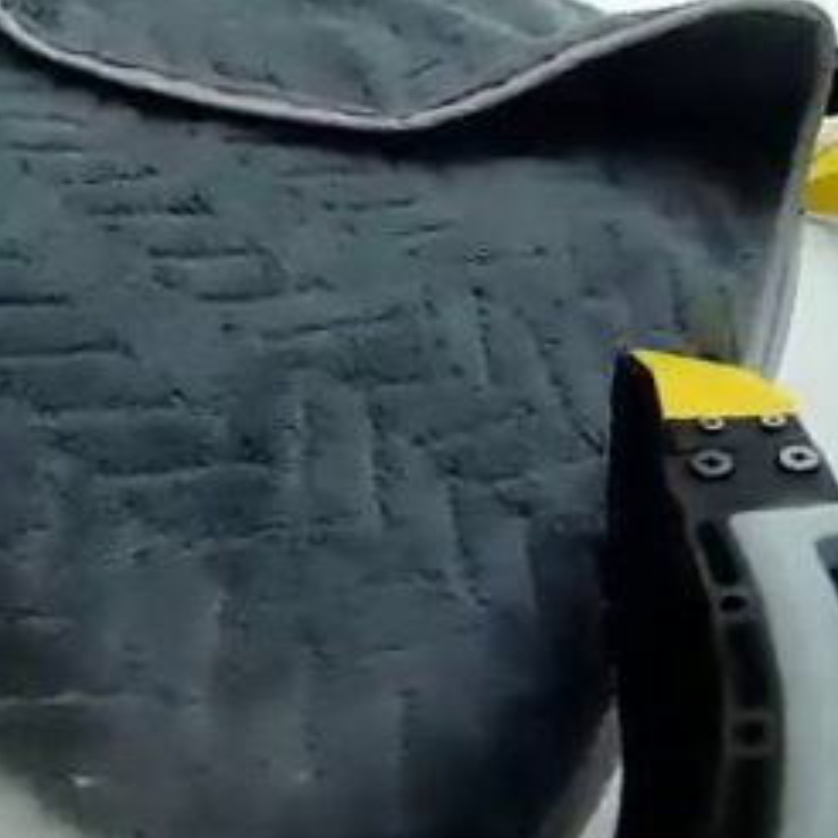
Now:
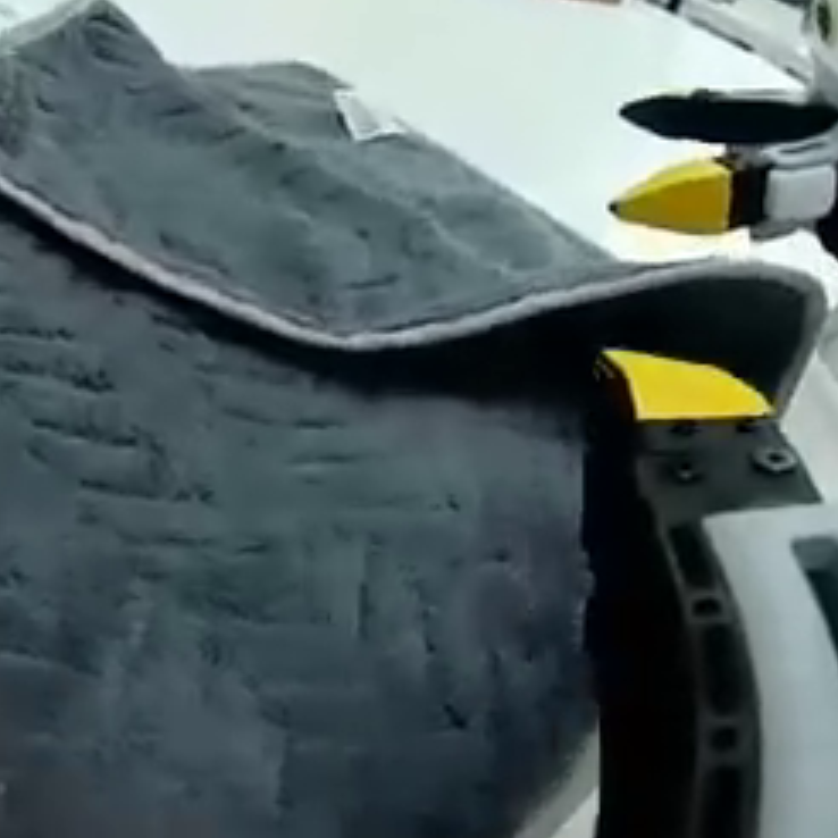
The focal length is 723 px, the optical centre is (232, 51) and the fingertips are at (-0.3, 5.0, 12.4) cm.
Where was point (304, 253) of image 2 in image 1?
[348, 55]
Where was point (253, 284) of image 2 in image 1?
[310, 89]
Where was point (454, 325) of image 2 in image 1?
[502, 88]
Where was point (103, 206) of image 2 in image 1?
[154, 50]
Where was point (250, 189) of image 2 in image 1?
[282, 9]
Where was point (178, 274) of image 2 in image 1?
[240, 95]
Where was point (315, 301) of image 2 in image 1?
[370, 94]
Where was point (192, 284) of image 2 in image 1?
[255, 101]
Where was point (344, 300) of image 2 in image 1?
[395, 89]
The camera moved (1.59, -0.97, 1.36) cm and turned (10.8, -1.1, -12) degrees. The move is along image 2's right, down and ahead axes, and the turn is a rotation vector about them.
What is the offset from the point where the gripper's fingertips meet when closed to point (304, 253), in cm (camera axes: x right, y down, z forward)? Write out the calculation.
Match in image 1: (348, 55)
Lens distortion: small
Without the rotation = (348, 55) rotated by (-10.8, 1.1, 12) degrees = (347, 219)
Parallax in x = 347 - 304 = 43 px
Pixels from centre = 347 - 232 = 115 px
Depth = (focal length * move right - pixels from centre * move ahead) / parallax = (723 * 1.59 - 115 * 1.36) / 43 = (1149.57 - 156.4) / 43 = 993.17 / 43 = 23.1 cm
Right of the camera ≈ 2.4 cm
Down from the camera ≈ 6.7 cm
Offset = (right, down, depth) - fingertips = (2.4, 6.7, 23.1) - (-0.3, 5.0, 12.4) = (2.7, 1.7, 10.7) cm
Between the fingers? no
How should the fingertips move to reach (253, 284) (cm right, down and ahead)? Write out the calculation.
Match in image 1: (310, 89)
Lens distortion: small
Without the rotation = (310, 89) rotated by (-10.8, 1.1, 12) degrees = (302, 246)
Parallax in x = 302 - 253 = 49 px
Pixels from centre = 302 - 232 = 70 px
Depth = (focal length * move right - pixels from centre * move ahead) / parallax = (723 * 1.59 - 70 * 1.36) / 49 = (1149.57 - 95.2) / 49 = 1054.37 / 49 = 21.5 cm
Right of the camera ≈ 0.7 cm
Down from the camera ≈ 7.2 cm
Offset = (right, down, depth) - fingertips = (0.7, 7.2, 21.5) - (-0.3, 5.0, 12.4) = (1.0, 2.2, 9.1) cm
Between the fingers? no
